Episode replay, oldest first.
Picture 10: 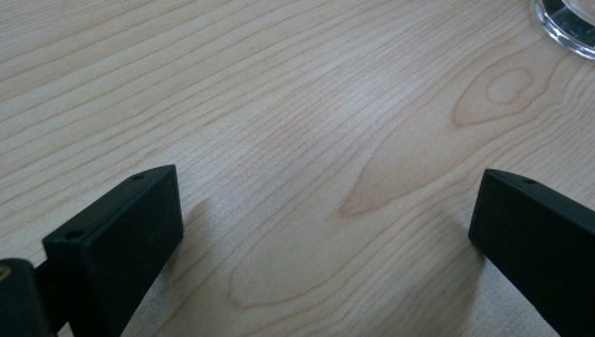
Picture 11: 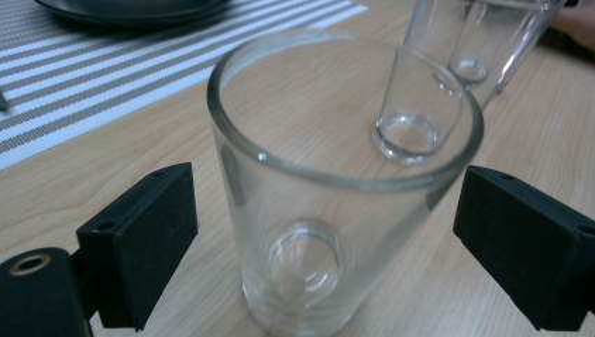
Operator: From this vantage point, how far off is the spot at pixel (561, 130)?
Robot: 25.8 centimetres
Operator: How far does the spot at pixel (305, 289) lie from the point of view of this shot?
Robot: 9.5 centimetres
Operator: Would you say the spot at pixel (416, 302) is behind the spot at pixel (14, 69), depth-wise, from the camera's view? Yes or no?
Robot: No
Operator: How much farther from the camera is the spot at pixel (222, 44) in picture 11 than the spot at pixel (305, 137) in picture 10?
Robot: 19.9 centimetres
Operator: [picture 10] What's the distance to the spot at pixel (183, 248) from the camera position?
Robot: 9.5 centimetres
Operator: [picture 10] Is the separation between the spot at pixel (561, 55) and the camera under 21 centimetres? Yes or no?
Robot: Yes
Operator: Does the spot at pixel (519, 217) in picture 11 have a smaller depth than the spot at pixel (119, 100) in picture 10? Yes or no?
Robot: Yes
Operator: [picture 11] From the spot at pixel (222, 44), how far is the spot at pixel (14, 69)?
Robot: 17.3 centimetres
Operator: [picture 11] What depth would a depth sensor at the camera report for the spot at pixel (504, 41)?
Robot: 14.2 centimetres
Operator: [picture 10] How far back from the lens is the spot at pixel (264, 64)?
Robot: 12.8 centimetres
